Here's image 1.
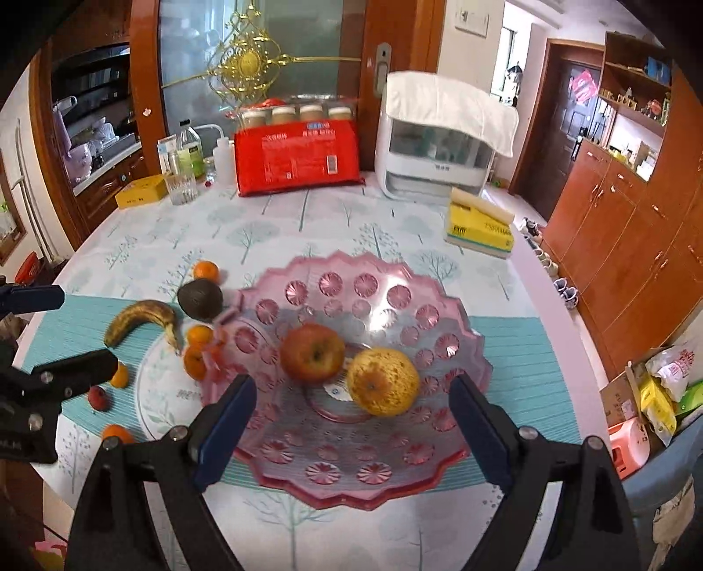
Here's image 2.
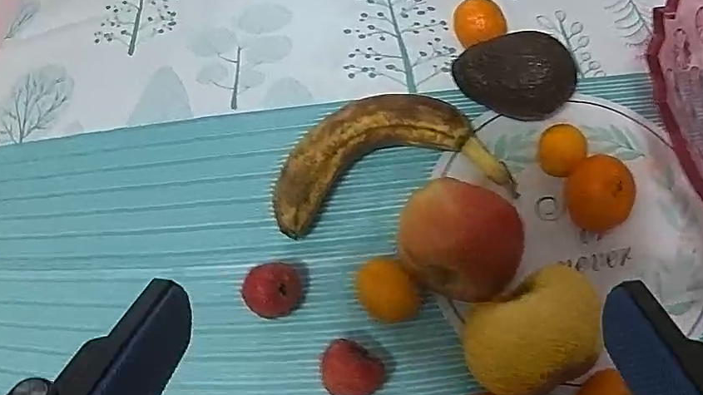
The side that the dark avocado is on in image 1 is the left.
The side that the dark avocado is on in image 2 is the right.
